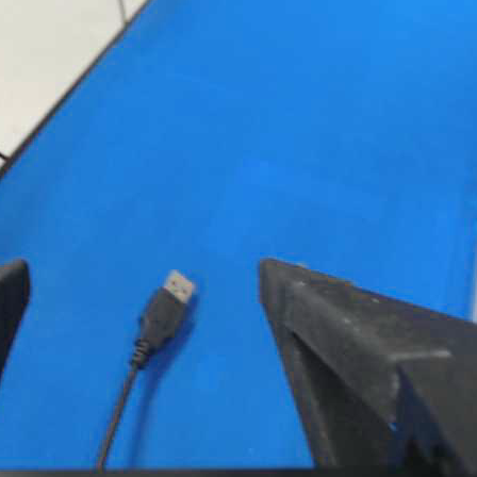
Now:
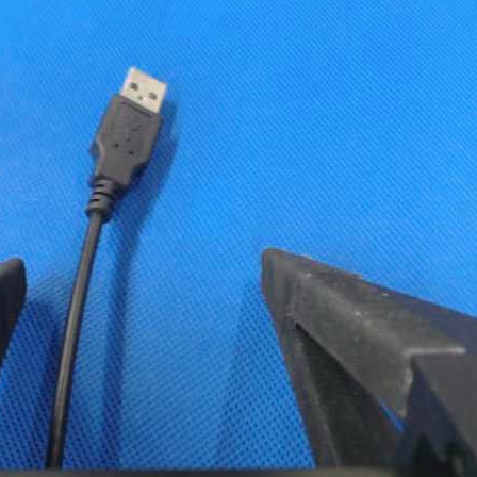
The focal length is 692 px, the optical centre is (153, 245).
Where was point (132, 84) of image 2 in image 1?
[172, 282]
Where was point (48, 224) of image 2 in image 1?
[101, 363]
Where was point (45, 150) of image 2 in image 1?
[107, 312]
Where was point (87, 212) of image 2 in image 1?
[130, 362]
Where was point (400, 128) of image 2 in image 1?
hidden
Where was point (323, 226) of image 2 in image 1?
[280, 400]
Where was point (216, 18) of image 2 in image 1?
[236, 242]
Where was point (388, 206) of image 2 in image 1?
hidden
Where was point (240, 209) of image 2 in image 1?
[228, 378]
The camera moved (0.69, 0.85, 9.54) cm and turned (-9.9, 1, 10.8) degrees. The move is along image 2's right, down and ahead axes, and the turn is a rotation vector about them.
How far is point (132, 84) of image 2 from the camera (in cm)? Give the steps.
Same point in image 1: (172, 282)
Lens distortion: small
With the camera's turn undone = (172, 282) rotated by (9.9, -1, -10.8) degrees = (155, 160)
Parallax in y = 160 - 84 = 76 px
Pixels from centre = 160 - 245 = -85 px
Depth = (focal length × move down - pixels from centre × move ahead) / parallax = (692 × 0.85 - (-85) × 9.54) / 76 = (588.2 - (-810.9)) / 76 = 1399.1 / 76 = 18.4 cm
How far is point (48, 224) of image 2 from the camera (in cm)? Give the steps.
Same point in image 1: (101, 363)
Lens distortion: small
With the camera's turn undone = (101, 363) rotated by (9.9, -1, -10.8) degrees = (101, 252)
Parallax in x = 101 - 48 = 53 px
Pixels from centre = 101 - 153 = -52 px
Depth = (focal length × move right - pixels from centre × move ahead) / parallax = (692 × 0.69 - (-52) × 9.54) / 53 = (477.48 - (-496.08)) / 53 = 973.56 / 53 = 18.4 cm
